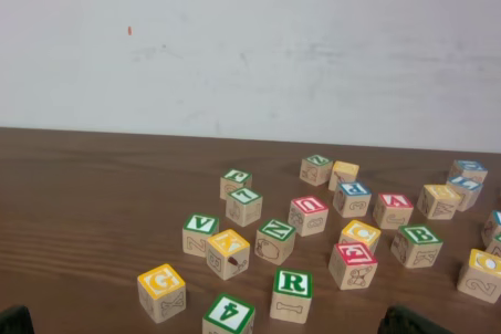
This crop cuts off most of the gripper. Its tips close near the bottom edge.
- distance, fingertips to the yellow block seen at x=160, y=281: 202 millimetres
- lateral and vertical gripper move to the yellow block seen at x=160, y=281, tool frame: left by 34 millimetres and down by 116 millimetres
